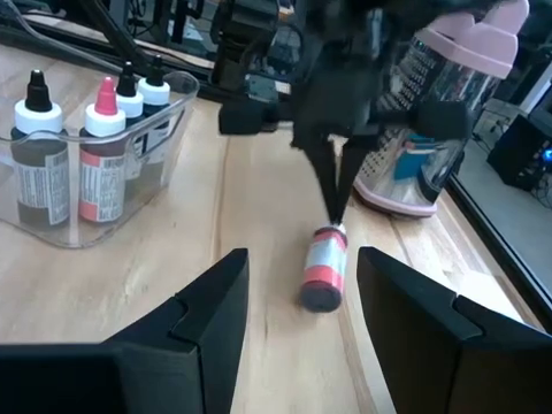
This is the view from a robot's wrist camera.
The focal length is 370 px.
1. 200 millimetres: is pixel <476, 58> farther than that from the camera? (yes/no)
Yes
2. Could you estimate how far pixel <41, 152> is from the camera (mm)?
244 millimetres
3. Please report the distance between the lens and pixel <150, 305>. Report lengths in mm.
269 millimetres
